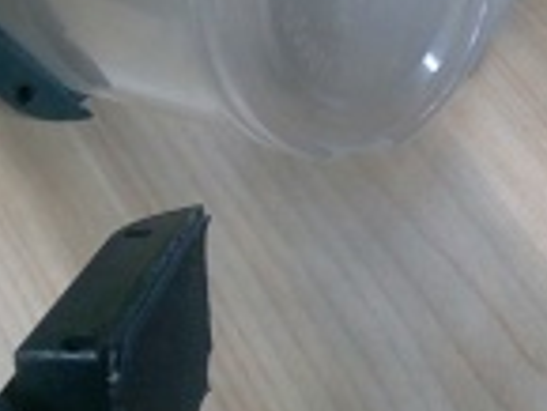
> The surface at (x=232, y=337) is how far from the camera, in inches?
about 8.8 in
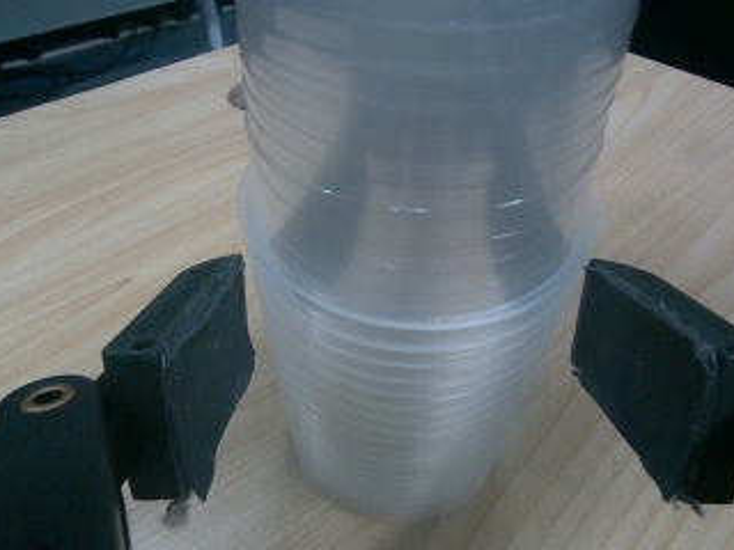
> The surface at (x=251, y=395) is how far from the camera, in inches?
about 7.0 in
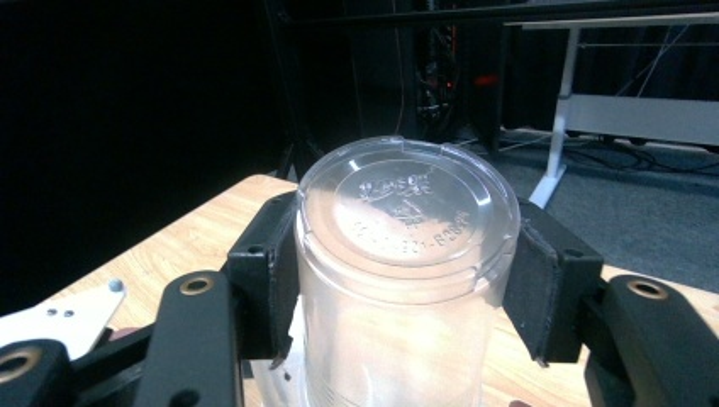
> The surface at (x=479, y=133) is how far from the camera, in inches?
about 74.8 in
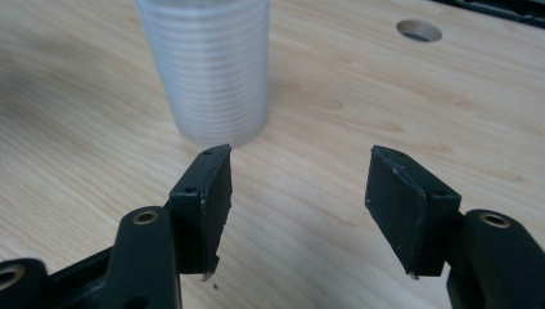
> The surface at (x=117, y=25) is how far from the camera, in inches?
about 11.8 in
